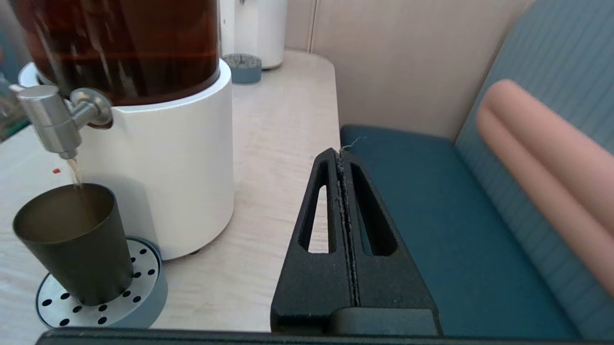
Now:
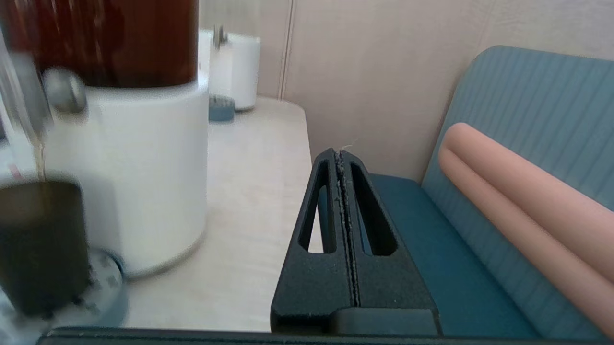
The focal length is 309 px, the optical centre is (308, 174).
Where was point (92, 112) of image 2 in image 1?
[117, 123]
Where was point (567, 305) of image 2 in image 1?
[597, 284]
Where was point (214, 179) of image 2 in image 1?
[241, 153]
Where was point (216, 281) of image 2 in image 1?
[245, 264]
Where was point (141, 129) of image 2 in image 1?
[165, 134]
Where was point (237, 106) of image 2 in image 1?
[264, 66]
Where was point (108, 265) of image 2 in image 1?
[147, 256]
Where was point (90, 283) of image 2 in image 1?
[133, 276]
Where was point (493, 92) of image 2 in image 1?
[549, 46]
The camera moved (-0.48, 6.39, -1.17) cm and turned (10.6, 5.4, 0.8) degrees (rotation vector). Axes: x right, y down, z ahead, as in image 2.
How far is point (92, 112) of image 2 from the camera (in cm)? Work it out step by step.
Same point in image 1: (117, 123)
Lens distortion: small
Without the rotation = (117, 123) rotated by (-10.6, -5.4, -0.8) degrees = (77, 182)
Disparity in y = 182 − 112 = 70 px
Pixels from centre = 182 − 174 = 8 px
Depth = (focal length × move down − pixels from centre × move ahead) ÷ disparity = (309 × 6.39 − 8 × (-1.17)) ÷ 70 = (1974.51 − (-9.36)) ÷ 70 = 1983.87 ÷ 70 = 28.3 cm
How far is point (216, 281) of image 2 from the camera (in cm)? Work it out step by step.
Same point in image 1: (245, 264)
Lens distortion: small
Without the rotation = (245, 264) rotated by (-10.6, -5.4, -0.8) degrees = (210, 335)
Disparity in y = 335 − 281 = 54 px
Pixels from centre = 335 − 174 = 161 px
Depth = (focal length × move down − pixels from centre × move ahead) ÷ disparity = (309 × 6.39 − 161 × (-1.17)) ÷ 54 = (1974.51 − (-188.37)) ÷ 54 = 2162.88 ÷ 54 = 40.1 cm
